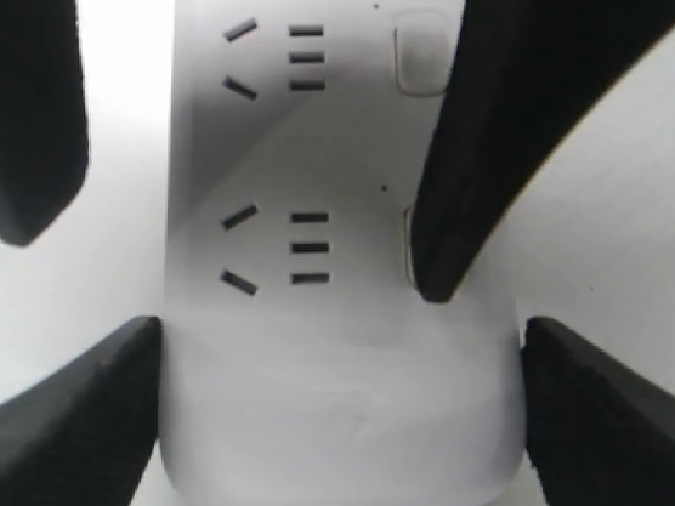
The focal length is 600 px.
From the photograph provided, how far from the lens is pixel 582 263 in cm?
14.8

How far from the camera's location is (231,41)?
5.00 inches

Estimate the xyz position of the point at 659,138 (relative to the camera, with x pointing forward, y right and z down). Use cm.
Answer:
(15.4, 8.3, -3.0)

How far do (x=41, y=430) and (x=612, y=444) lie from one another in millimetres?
77

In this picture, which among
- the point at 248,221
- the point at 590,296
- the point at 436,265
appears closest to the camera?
the point at 436,265

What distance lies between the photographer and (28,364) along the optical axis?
141 millimetres

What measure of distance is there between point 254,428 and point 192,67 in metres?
0.07

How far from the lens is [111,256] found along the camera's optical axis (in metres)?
0.14

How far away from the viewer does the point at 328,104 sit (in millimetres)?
125

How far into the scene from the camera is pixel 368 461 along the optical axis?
0.11 meters

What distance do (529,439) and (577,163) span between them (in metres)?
0.07

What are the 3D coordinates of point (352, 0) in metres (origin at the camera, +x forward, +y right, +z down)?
(0.131, 0.003, -0.056)

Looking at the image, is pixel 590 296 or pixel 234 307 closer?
pixel 234 307

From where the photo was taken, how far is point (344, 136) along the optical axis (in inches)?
4.89

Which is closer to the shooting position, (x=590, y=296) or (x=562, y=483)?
(x=562, y=483)

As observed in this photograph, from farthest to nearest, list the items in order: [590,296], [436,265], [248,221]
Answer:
[590,296] → [248,221] → [436,265]

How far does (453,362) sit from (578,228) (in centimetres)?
5.8

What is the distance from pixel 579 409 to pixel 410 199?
5.0 centimetres

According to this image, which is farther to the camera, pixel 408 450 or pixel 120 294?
pixel 120 294

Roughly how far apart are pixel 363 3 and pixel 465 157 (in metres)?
0.07

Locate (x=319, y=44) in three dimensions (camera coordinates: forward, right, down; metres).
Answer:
(0.128, -0.004, -0.045)

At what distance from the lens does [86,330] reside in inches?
5.60

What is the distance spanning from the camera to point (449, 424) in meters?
0.11
